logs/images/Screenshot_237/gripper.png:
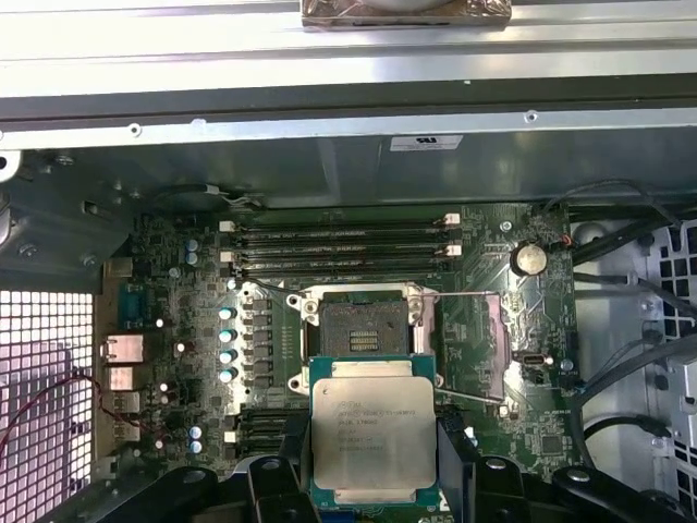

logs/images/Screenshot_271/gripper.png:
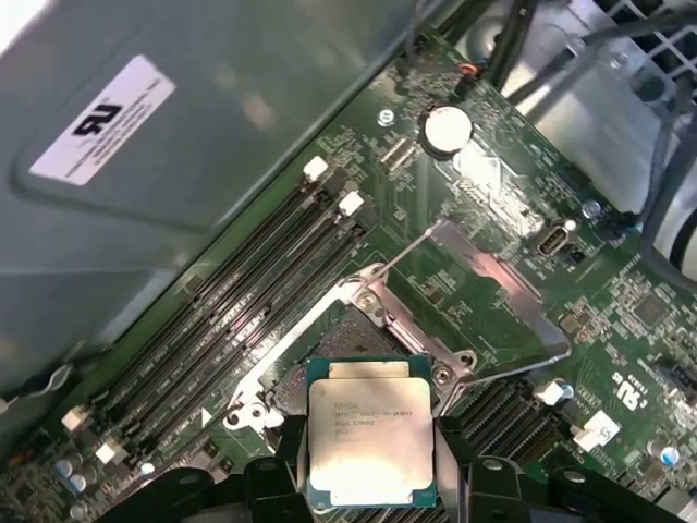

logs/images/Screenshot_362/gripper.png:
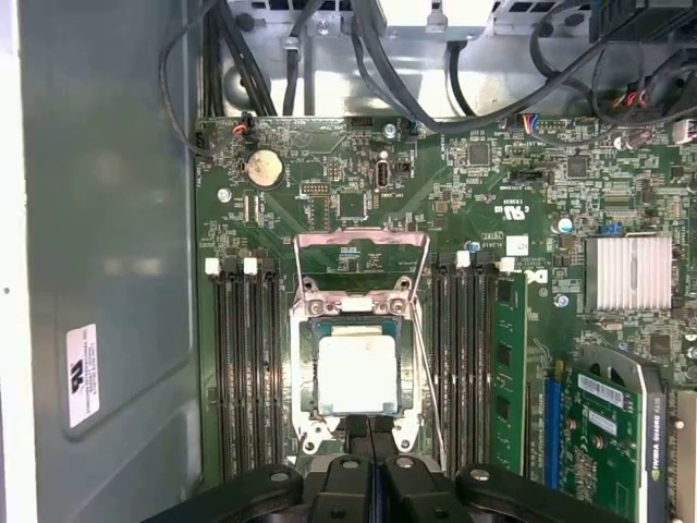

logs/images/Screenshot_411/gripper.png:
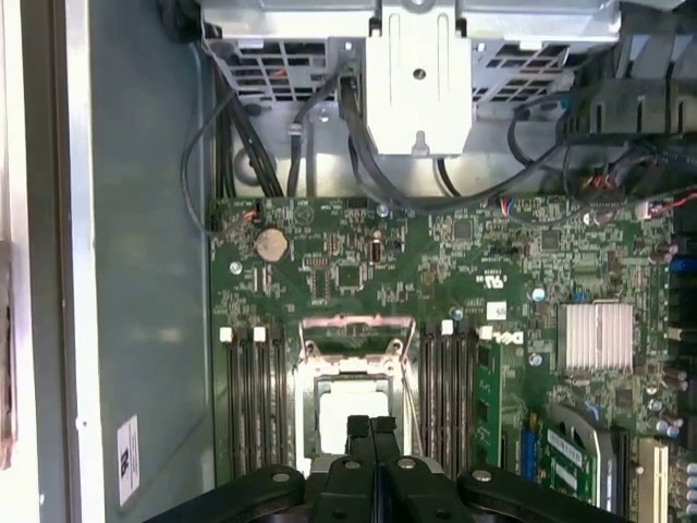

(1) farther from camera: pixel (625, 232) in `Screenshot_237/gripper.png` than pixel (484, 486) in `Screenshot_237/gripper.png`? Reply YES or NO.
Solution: YES
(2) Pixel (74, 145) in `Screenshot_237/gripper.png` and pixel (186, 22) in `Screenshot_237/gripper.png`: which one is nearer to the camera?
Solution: It's pixel (74, 145) in `Screenshot_237/gripper.png`.
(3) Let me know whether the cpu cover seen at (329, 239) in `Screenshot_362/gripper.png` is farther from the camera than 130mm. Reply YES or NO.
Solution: YES
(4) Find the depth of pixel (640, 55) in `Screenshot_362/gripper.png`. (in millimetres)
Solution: Maybe 235mm.
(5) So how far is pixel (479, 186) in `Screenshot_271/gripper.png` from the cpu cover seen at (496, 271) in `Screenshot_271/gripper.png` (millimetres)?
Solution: Best guess: 39mm.
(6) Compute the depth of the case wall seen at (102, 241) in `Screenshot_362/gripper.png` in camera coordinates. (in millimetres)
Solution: The case wall seen at (102, 241) in `Screenshot_362/gripper.png` sits about 149mm away.
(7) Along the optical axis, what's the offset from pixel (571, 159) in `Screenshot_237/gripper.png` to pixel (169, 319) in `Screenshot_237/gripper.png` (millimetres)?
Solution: Roughly 84mm farther from the camera.
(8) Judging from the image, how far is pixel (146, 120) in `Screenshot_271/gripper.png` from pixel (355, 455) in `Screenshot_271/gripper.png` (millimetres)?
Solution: It's about 123mm.
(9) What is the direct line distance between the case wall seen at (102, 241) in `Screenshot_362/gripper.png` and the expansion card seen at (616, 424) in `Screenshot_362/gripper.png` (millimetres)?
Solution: Just about 229mm.
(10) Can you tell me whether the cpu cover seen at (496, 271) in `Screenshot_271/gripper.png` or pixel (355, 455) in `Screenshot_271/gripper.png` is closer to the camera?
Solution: Pixel (355, 455) in `Screenshot_271/gripper.png`, by the look of it.
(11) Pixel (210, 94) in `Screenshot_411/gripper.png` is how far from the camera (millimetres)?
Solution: Roughly 268mm from the viewpoint.
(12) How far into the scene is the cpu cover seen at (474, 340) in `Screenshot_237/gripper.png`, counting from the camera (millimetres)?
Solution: 289mm.
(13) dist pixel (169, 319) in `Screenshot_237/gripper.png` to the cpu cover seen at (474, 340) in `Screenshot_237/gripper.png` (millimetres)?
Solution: About 206mm.
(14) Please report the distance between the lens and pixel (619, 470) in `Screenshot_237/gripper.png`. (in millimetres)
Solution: I'd estimate 293mm.
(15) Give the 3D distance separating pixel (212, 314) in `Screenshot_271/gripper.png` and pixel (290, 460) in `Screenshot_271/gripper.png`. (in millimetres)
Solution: About 92mm apart.
